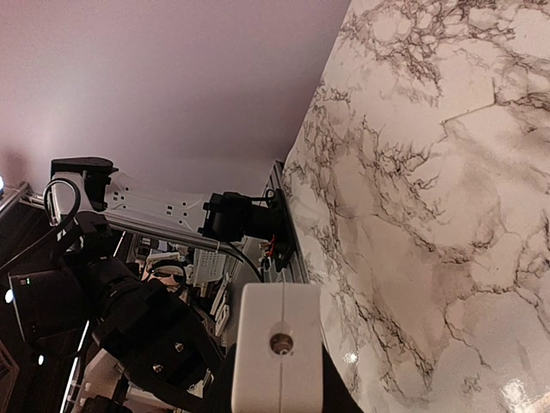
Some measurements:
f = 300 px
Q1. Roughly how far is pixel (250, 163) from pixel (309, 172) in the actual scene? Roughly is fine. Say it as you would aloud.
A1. twenty-six centimetres

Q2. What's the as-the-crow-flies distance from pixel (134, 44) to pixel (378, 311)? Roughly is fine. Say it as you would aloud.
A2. sixty-seven centimetres

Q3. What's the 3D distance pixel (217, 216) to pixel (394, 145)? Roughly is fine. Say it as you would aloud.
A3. thirty-two centimetres

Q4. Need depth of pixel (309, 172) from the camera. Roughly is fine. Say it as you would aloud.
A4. fifty centimetres

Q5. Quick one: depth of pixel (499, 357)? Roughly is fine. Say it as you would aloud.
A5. twelve centimetres

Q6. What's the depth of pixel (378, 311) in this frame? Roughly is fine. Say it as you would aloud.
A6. twenty-five centimetres

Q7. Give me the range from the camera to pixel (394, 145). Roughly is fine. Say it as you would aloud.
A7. twenty-nine centimetres

